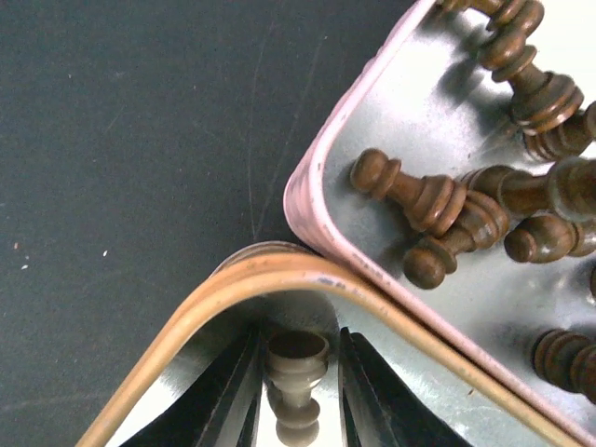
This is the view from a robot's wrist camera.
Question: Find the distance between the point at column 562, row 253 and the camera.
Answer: 90 mm

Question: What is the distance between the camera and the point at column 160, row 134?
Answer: 101 mm

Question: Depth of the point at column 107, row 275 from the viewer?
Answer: 100 mm

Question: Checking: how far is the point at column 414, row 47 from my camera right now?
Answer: 105 mm

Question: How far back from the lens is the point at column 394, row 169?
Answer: 92 mm

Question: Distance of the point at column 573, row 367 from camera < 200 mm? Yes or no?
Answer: yes

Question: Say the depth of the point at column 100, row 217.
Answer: 99 mm

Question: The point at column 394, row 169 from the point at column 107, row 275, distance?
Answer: 82 mm

